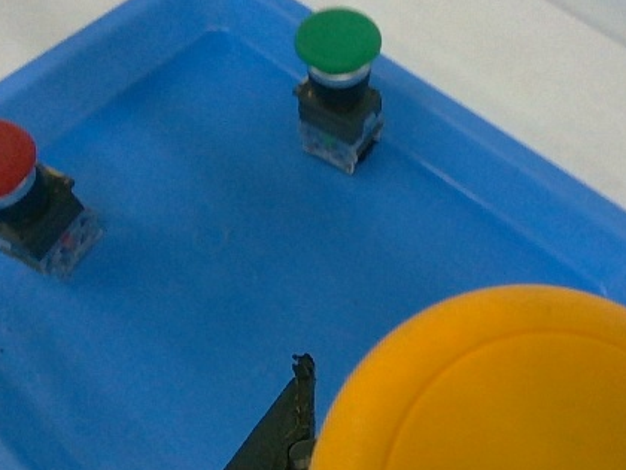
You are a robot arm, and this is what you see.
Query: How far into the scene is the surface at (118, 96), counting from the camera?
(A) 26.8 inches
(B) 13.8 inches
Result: (B)
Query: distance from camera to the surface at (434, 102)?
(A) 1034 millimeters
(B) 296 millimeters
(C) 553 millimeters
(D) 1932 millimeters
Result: (B)
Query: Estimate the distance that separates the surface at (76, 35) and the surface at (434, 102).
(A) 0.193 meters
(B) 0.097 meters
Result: (A)
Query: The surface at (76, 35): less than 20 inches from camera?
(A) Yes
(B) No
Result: (A)
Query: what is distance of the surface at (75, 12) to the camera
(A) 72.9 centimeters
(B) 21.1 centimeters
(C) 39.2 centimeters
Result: (C)
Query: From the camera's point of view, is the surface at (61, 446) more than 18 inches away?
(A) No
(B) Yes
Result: (A)
